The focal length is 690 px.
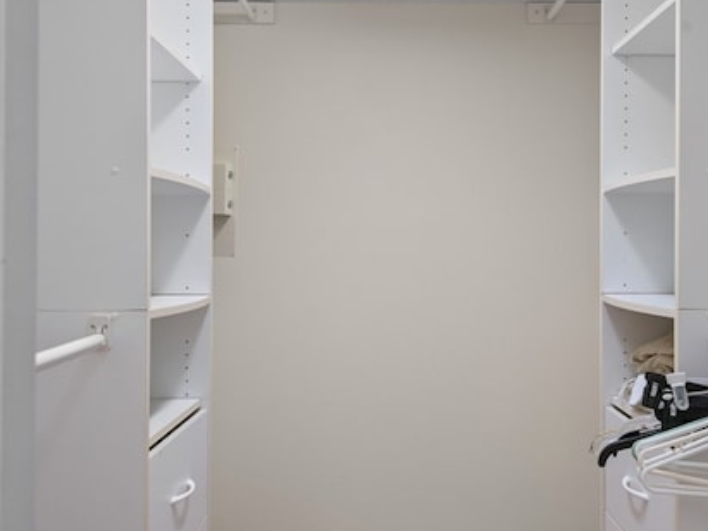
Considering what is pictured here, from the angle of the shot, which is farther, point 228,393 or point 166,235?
point 228,393

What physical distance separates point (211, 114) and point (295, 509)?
5.60 ft

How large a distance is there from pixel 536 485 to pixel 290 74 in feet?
6.56

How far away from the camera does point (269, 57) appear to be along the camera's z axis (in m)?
2.96

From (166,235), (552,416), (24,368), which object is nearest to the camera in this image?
(24,368)

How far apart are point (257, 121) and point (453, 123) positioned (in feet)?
2.68

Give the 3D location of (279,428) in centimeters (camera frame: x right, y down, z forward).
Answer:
(-30, 68, 293)

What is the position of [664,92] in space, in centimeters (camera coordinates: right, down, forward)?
(88, -49, 190)

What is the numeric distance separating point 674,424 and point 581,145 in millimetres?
1798

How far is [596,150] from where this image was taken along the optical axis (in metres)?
2.85

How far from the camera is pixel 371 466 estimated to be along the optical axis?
9.52 ft

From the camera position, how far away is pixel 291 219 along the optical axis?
2.94 m

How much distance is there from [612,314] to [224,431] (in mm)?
1742

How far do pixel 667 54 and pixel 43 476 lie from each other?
187 centimetres

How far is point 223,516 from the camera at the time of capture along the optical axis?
2939 millimetres

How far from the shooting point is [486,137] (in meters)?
2.88

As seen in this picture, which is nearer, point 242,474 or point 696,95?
point 696,95

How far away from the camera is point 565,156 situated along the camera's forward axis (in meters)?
2.85

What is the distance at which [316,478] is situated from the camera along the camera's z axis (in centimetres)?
292

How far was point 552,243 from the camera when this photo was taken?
286cm

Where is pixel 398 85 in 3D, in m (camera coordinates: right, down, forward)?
(0.19, -0.75, 2.91)

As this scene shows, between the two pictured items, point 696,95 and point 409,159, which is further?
point 409,159

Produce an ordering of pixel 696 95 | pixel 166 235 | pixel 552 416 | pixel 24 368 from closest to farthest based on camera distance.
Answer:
pixel 24 368 < pixel 696 95 < pixel 166 235 < pixel 552 416
